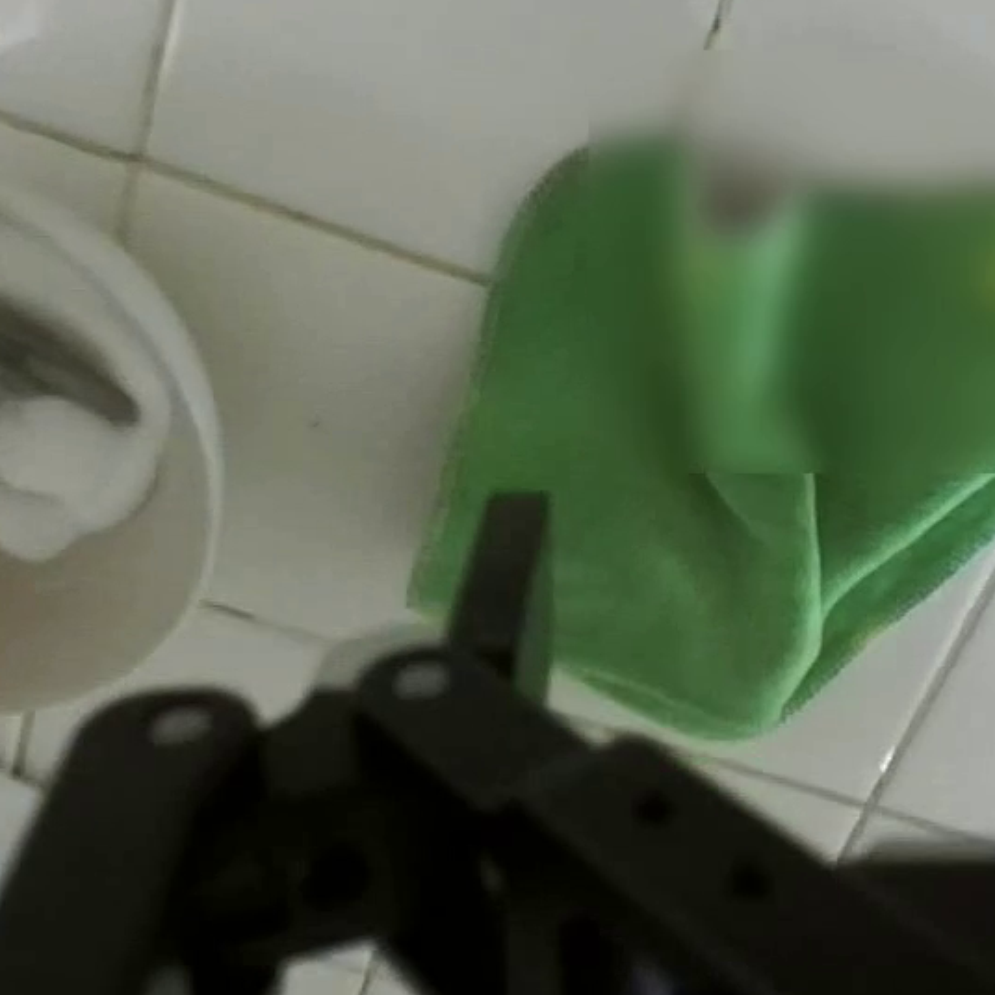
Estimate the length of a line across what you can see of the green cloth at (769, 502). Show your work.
Physical span ≈ 13.3 cm
Edge pixels: (706, 735), (855, 190)
Span in the image = √((855 − 706)² + (735 − 190)²) = 565 px
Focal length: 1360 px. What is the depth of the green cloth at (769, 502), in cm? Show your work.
Depth = focal length × physical span / span in the image = 1360 × 13.3 / 565 = 32.0 cm
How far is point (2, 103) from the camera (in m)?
0.297
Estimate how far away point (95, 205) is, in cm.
30.7
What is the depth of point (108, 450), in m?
0.308
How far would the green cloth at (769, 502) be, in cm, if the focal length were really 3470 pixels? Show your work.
Depth = focal length × physical span / span in the image = 3470 × 13.3 / 565 = 81.7 cm
